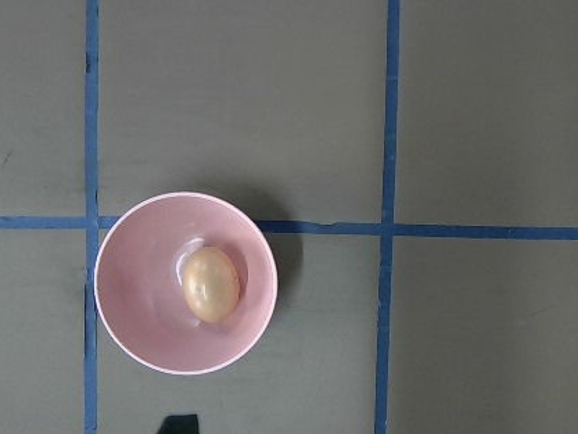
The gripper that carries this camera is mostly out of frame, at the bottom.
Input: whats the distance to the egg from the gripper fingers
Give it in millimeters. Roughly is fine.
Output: 363
